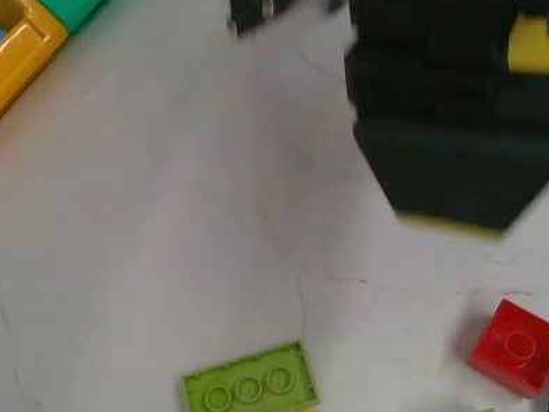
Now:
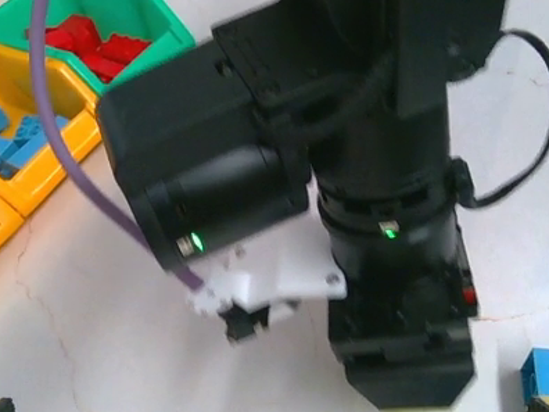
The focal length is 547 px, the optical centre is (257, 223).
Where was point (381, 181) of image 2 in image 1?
moved
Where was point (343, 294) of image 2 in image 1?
moved
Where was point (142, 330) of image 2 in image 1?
[96, 299]
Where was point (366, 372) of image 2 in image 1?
moved
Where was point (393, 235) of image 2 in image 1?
moved
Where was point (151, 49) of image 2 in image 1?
out of view
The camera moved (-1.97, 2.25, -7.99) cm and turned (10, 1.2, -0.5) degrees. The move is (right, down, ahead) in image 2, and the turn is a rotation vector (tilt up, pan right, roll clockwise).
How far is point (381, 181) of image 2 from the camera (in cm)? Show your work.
Same point in image 1: it moved, so can't triangulate
Depth by eye ≈ 20.3 cm
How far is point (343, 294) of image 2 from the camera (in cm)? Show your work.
Same point in image 1: it moved, so can't triangulate
Depth by eye ≈ 25.3 cm
